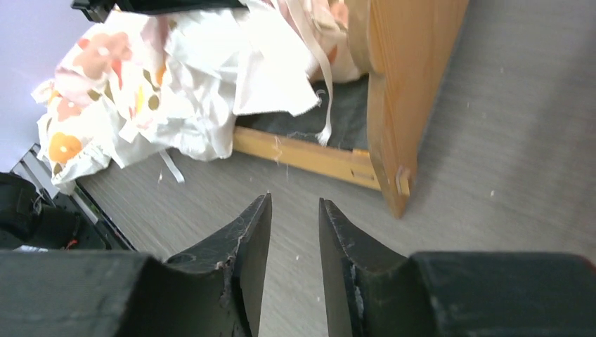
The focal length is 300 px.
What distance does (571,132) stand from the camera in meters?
0.291

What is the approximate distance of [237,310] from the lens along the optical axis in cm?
6.9

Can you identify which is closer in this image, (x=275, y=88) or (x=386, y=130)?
(x=386, y=130)

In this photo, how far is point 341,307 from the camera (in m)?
0.067

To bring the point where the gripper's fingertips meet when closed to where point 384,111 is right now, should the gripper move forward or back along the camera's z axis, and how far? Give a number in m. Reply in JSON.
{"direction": "forward", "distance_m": 0.030}

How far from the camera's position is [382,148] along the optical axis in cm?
19.7

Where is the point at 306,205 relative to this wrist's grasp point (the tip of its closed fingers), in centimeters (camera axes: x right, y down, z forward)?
(1.1, 2.6, 21.5)

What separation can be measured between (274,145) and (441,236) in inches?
7.35

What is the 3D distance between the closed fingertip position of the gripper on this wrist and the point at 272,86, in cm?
12.1

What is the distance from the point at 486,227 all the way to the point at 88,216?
570mm

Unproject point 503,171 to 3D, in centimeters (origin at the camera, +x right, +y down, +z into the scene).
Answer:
(20.3, 0.2, 30.0)

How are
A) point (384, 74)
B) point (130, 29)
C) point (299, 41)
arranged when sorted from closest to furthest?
point (384, 74) < point (299, 41) < point (130, 29)

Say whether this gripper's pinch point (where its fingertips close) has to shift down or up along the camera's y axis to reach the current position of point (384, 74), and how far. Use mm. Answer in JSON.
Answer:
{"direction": "up", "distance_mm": 68}

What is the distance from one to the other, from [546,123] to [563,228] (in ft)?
0.353

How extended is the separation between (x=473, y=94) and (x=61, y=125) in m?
0.628

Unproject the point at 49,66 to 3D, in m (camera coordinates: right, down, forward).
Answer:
(-0.521, -0.215, 0.625)

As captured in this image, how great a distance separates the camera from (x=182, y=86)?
0.926 feet

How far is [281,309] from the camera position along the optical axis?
0.325m

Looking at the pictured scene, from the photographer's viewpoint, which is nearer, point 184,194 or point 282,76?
point 282,76

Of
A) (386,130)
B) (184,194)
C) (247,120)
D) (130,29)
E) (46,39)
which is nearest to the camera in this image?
(386,130)

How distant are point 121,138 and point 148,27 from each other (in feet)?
0.558

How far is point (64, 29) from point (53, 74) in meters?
0.096

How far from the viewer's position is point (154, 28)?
0.261m

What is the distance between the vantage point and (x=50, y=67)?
627mm

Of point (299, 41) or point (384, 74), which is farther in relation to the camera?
point (299, 41)

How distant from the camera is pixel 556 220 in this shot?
268 millimetres

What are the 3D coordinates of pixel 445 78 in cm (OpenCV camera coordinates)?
(17.5, -10.9, 36.4)
